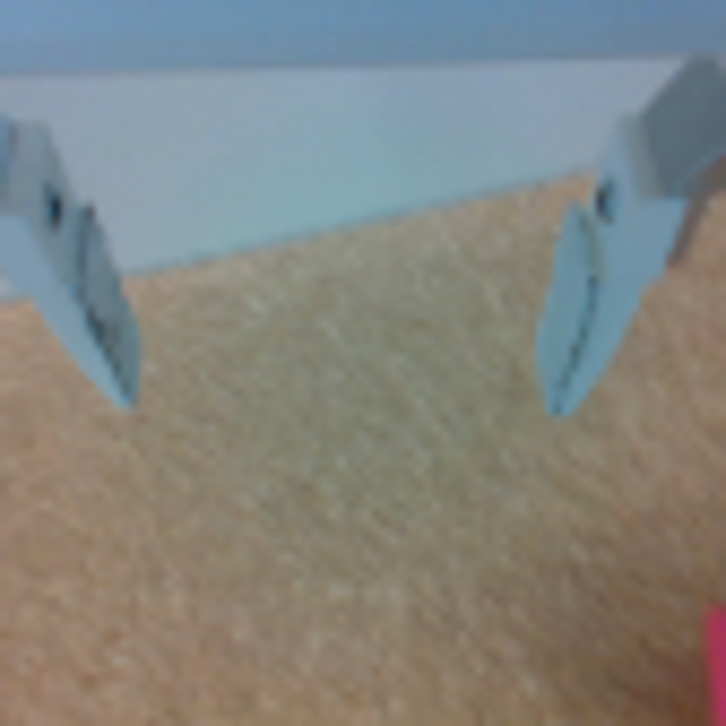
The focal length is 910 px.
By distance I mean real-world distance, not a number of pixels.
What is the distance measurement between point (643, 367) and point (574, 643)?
11.5cm

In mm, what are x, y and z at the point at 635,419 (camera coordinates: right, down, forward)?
(100, 21, 348)

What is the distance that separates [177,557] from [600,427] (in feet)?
0.569

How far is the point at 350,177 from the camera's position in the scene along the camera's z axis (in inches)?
17.42

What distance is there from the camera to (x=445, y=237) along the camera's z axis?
42.8cm

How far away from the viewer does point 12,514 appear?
1.298 ft

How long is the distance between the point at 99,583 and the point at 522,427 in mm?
179

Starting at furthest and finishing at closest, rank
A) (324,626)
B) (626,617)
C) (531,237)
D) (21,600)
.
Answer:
(531,237) > (21,600) > (324,626) > (626,617)

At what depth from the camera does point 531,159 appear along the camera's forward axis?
0.434 meters

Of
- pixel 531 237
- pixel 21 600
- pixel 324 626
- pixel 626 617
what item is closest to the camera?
pixel 626 617

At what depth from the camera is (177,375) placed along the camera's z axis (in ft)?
1.375

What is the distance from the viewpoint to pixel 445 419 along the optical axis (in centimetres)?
36.9

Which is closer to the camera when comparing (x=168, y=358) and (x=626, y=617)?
(x=626, y=617)

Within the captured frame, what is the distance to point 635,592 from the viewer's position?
310mm

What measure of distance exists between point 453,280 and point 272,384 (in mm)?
94

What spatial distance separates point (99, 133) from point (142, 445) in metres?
0.154

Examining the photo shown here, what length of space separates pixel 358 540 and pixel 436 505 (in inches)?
1.28

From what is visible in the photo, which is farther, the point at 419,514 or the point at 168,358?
the point at 168,358

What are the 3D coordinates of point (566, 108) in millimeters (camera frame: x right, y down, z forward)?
(90, -119, 423)

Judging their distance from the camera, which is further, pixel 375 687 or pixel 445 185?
pixel 445 185

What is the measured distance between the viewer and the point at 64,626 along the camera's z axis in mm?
357

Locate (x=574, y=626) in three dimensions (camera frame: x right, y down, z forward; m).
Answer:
(0.068, 0.089, 0.308)

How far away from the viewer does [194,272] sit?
456mm
